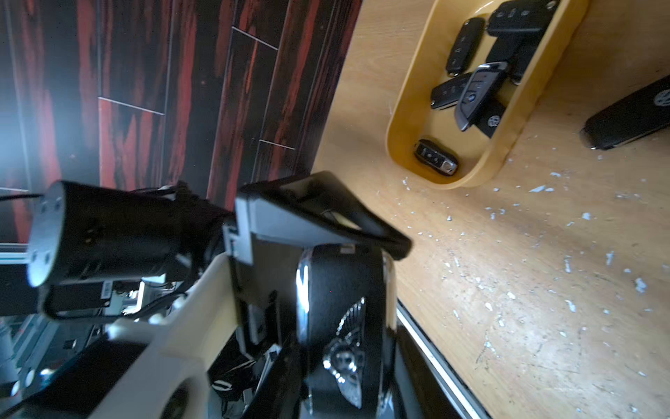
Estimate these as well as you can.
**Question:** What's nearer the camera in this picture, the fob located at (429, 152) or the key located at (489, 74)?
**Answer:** The key.

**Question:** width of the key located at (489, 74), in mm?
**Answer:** 32 millimetres.

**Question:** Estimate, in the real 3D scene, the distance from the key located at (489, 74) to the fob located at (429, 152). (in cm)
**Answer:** 10.9 centimetres.

